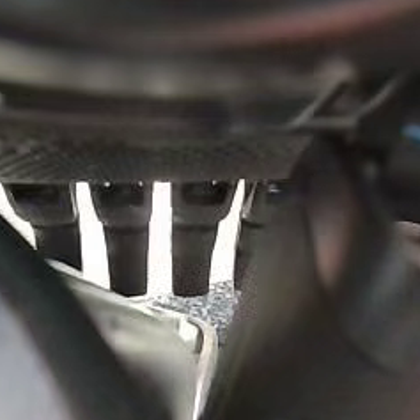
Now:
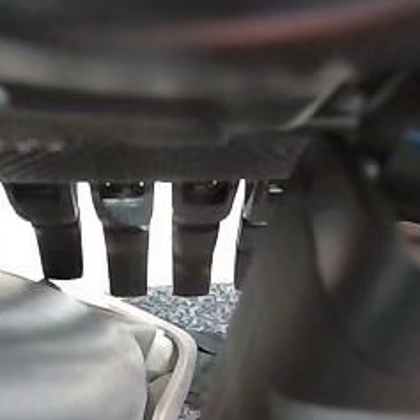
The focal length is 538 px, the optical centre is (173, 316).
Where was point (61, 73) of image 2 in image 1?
on the gripper
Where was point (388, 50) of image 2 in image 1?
on the gripper
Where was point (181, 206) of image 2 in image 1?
on the gripper
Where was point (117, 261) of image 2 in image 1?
on the gripper
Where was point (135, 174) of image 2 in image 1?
on the gripper
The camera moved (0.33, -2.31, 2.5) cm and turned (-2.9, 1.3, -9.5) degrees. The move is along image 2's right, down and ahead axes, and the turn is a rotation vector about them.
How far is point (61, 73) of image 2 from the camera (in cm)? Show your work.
In image 1: it moves with the camera, so can't triangulate
Estimated depth ≈ 5.6 cm
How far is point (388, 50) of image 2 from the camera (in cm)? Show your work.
In image 1: it moves with the camera, so can't triangulate
Estimated depth ≈ 5.2 cm
